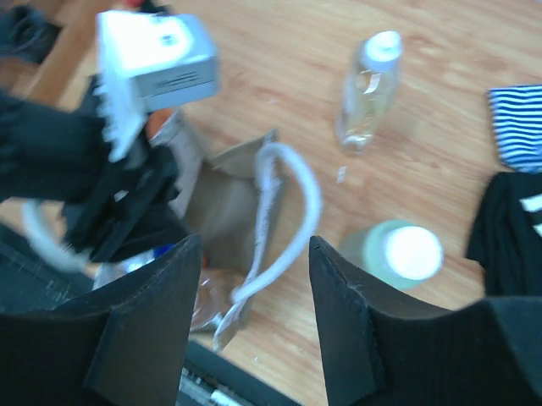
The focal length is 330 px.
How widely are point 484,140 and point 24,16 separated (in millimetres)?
717

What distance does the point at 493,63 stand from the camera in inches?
19.62

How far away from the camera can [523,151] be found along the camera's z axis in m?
0.437

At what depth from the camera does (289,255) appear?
0.231m

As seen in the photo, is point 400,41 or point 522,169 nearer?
point 522,169

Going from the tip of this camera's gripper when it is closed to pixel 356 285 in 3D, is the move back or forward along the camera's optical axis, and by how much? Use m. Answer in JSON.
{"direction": "back", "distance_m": 0.061}

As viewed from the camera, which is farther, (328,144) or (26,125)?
(328,144)

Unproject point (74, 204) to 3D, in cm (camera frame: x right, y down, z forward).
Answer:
(-11.5, 0.2, 19.3)

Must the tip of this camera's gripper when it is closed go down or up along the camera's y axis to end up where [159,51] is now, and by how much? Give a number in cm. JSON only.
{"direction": "up", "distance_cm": 8.6}

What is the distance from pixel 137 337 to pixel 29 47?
57.6cm

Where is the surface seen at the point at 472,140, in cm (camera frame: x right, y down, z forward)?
(29.6, -8.7, 47.2)

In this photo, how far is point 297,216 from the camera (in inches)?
18.20

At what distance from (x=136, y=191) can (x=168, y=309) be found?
4.41 inches

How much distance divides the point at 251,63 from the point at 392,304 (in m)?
0.515

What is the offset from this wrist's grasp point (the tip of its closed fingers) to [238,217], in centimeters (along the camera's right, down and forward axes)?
(-3.6, 0.4, 31.5)

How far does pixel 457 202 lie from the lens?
454mm

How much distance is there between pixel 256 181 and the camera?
47.3cm

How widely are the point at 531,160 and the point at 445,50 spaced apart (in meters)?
0.209

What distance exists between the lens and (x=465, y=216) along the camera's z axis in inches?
17.66

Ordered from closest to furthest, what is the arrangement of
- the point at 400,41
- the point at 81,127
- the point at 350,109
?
the point at 81,127 < the point at 350,109 < the point at 400,41

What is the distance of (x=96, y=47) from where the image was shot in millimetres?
549

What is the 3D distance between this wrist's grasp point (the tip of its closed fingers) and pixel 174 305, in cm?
5.1

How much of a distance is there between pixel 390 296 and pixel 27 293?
0.538 meters

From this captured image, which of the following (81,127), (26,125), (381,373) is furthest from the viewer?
(81,127)

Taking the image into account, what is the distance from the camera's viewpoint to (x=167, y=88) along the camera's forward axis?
6.10 inches

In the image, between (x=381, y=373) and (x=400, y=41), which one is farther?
(x=400, y=41)

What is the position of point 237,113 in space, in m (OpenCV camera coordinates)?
(-0.048, -0.134, 0.505)
